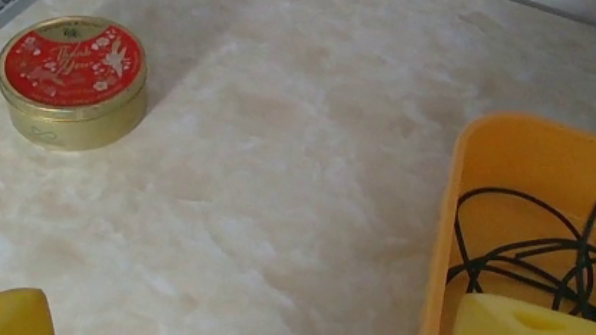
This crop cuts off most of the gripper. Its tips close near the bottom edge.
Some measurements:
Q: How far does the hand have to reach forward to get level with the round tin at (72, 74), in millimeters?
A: 276 millimeters.
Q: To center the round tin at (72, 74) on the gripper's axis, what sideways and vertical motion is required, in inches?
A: 4.7 inches left; 2.6 inches down.
